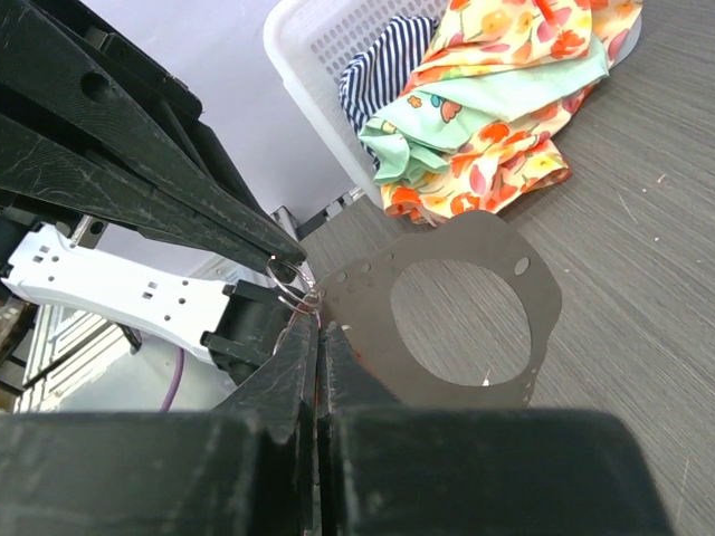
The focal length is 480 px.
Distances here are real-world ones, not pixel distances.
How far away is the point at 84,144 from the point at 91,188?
0.014 m

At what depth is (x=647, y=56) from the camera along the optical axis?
539 millimetres

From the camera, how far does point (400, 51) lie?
569mm

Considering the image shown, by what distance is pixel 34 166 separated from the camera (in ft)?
0.425

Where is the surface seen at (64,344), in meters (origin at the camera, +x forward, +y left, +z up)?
(0.834, 0.529, -0.138)

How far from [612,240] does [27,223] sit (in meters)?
0.515

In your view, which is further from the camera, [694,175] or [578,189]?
[578,189]

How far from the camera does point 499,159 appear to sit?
19.10 inches

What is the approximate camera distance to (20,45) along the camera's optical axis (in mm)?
119

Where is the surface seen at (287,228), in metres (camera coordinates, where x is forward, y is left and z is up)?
(0.693, 0.101, 0.057)

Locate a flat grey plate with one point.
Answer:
[469,237]

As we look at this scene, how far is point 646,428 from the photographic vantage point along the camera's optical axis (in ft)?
1.128

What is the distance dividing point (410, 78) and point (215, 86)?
0.774 ft

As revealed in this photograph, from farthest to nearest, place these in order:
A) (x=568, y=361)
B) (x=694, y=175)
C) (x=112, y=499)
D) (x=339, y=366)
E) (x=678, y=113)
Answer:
1. (x=678, y=113)
2. (x=694, y=175)
3. (x=568, y=361)
4. (x=339, y=366)
5. (x=112, y=499)

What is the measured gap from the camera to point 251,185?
0.688 meters

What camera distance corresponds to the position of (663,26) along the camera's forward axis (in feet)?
1.815

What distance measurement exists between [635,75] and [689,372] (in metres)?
0.339

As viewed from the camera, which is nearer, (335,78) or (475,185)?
(475,185)
